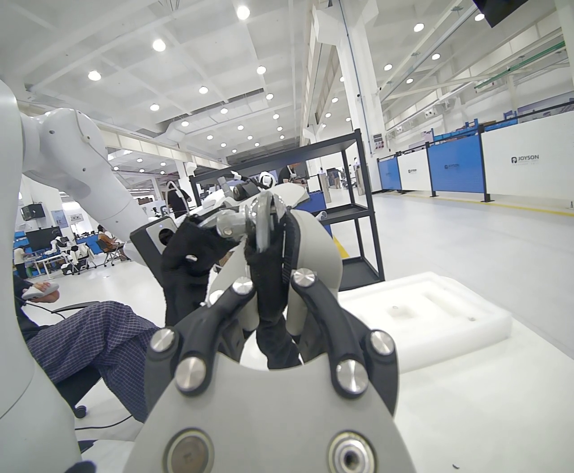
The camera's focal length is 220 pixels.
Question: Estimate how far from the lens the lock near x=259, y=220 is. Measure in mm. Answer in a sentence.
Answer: From the viewpoint of this photo, the lock near x=259, y=220 is 105 millimeters away.

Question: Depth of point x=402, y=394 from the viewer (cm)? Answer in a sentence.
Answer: Point x=402, y=394 is at a depth of 29.7 centimeters.

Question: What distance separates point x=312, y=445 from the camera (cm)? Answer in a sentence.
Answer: Point x=312, y=445 lies at roughly 4.5 centimeters from the camera.

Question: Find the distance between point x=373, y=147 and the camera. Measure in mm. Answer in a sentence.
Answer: The estimated depth of point x=373, y=147 from the camera is 4377 millimeters.

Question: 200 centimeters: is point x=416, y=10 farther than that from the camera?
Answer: yep

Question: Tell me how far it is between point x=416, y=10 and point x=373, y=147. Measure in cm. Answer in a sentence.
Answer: In the real scene, point x=416, y=10 and point x=373, y=147 are separated by 289.6 centimeters, point to point.

